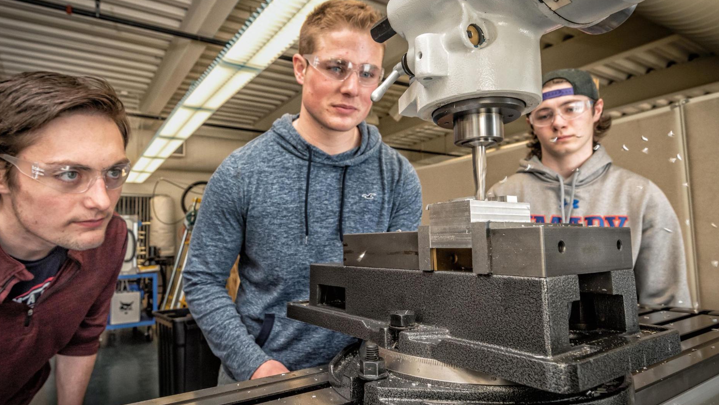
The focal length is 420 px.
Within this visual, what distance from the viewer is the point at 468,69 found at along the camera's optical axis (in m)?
0.55

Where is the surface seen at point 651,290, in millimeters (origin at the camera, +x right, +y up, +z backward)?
(1009, -304, -1482)

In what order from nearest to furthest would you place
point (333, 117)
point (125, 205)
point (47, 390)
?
point (333, 117) → point (47, 390) → point (125, 205)

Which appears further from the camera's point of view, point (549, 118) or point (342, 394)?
point (549, 118)

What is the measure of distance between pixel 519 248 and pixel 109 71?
18.8ft

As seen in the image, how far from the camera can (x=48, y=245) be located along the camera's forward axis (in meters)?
1.18

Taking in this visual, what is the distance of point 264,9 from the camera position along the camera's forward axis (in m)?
2.36

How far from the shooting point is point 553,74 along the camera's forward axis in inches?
67.0

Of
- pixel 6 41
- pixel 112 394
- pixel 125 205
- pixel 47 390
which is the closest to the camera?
pixel 47 390

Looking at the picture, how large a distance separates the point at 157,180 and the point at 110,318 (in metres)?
3.84

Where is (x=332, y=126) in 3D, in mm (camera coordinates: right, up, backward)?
(-73, 202, -1122)

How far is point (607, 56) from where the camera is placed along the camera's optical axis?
3.46 meters

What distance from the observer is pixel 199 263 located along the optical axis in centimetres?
110

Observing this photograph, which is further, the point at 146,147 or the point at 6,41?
the point at 146,147

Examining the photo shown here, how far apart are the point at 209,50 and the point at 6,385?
159 inches

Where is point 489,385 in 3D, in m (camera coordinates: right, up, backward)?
(0.15, -0.21, -0.49)

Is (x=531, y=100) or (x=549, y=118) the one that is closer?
(x=531, y=100)

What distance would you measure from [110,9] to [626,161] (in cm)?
400

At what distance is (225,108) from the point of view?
666 centimetres

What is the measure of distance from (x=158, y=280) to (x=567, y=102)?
7955 millimetres

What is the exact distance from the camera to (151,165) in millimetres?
6829

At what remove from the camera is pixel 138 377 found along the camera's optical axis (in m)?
3.70

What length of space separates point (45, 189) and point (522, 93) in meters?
1.21
